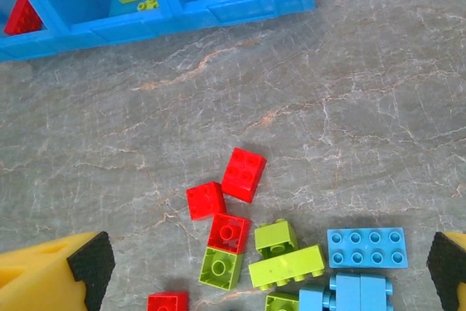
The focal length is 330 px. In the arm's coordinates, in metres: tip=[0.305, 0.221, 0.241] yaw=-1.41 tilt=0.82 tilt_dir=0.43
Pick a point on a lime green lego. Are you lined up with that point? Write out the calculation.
Lime green lego: pixel (277, 270)
Spot straight below the gripper: (334, 239)
Offset right in the picture ≈ -0.049 m
Offset up in the picture ≈ -0.026 m
Picture right, in the arm's axes = (cos(yaw), sin(yaw)) = (cos(-1.41), sin(-1.41)) = (0.160, -0.987)
Picture up, in the arm's axes = (-sin(yaw), cos(yaw)) = (0.987, 0.160)
Move = offset right × picture right + offset up × picture up = -0.049 × (0.160, -0.987) + (-0.026) × (0.987, 0.160) = (-0.034, 0.044) m
New position = tip + move = (0.305, 0.221) + (-0.034, 0.044) = (0.271, 0.265) m
Length of the move = √((-0.034)² + 0.044²) = 0.056 m
Lined up (within 0.02 m)? 0.056 ≥ 0.02, so no
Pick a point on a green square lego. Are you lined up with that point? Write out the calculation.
Green square lego: pixel (221, 266)
Spot straight below the gripper: (334, 239)
Offset right in the picture ≈ -0.107 m
Offset up in the picture ≈ -0.024 m
Picture right, in the arm's axes = (cos(yaw), sin(yaw)) = (cos(-1.41), sin(-1.41)) = (0.160, -0.987)
Picture up, in the arm's axes = (-sin(yaw), cos(yaw)) = (0.987, 0.160)
Move = offset right × picture right + offset up × picture up = -0.107 × (0.160, -0.987) + (-0.024) × (0.987, 0.160) = (-0.041, 0.102) m
New position = tip + move = (0.305, 0.221) + (-0.041, 0.102) = (0.264, 0.323) m
Length of the move = √((-0.041)² + 0.102²) = 0.110 m
Lined up (within 0.02 m)? 0.110 ≥ 0.02, so no
